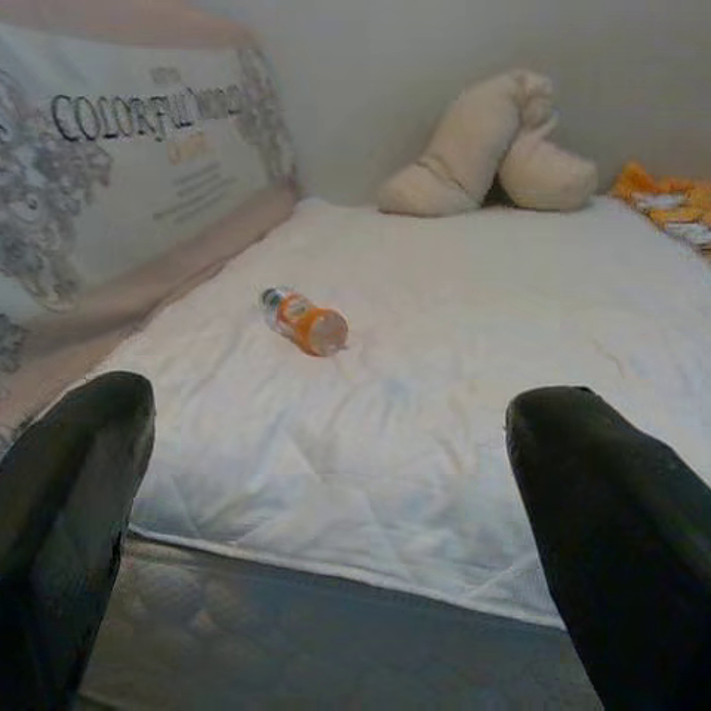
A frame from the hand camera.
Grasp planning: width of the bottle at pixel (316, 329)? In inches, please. 2.0 inches
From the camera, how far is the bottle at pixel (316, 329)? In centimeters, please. 72.9 centimeters
